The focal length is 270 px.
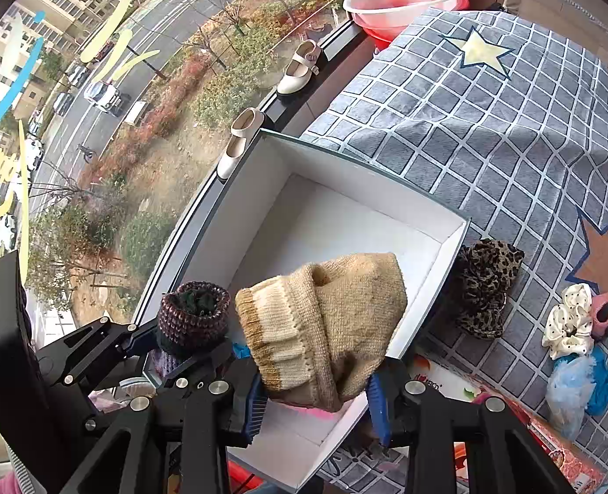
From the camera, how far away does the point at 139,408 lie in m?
0.060

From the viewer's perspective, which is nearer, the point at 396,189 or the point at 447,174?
the point at 396,189

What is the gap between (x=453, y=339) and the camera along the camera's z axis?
241 millimetres

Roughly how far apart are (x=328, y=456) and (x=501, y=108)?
0.446 m

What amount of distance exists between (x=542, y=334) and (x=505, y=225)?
0.136 metres

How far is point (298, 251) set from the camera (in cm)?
30.7

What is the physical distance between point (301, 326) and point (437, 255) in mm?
227

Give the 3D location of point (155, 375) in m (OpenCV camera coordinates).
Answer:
(-0.160, 0.132, 0.231)

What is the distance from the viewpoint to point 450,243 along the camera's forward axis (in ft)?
0.692

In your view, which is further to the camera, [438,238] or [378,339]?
[438,238]

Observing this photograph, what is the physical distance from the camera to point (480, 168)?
0.860 feet

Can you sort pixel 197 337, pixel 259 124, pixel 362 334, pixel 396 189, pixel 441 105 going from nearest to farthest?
1. pixel 362 334
2. pixel 197 337
3. pixel 396 189
4. pixel 441 105
5. pixel 259 124

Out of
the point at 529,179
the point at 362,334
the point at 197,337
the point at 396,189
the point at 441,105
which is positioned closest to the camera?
the point at 362,334

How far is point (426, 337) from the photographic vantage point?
25.1 centimetres

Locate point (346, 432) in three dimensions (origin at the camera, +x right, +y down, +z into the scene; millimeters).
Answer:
(31, 141, 168)

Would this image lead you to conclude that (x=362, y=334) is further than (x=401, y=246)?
No

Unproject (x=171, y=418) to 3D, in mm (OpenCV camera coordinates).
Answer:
(-42, 51, 63)

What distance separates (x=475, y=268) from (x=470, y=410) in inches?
7.52

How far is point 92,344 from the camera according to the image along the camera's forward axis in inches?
5.34

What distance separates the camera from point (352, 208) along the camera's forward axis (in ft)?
0.976

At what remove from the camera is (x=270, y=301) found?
0.300ft

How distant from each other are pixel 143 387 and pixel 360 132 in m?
1.031

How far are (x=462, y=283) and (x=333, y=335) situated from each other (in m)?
0.185
